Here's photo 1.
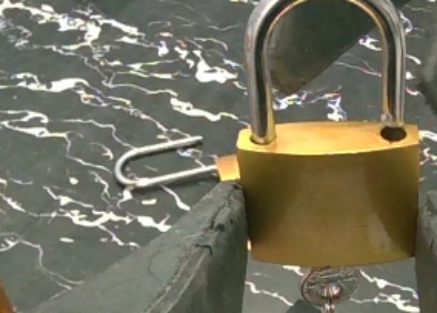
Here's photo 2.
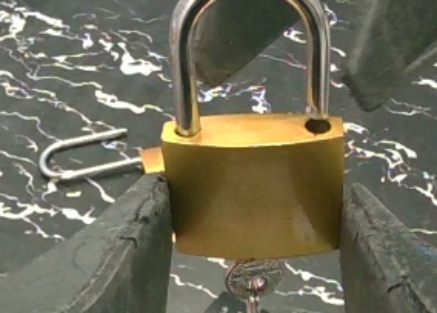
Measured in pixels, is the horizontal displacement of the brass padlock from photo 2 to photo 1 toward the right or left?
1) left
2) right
2
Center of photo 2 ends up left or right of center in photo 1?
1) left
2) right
2
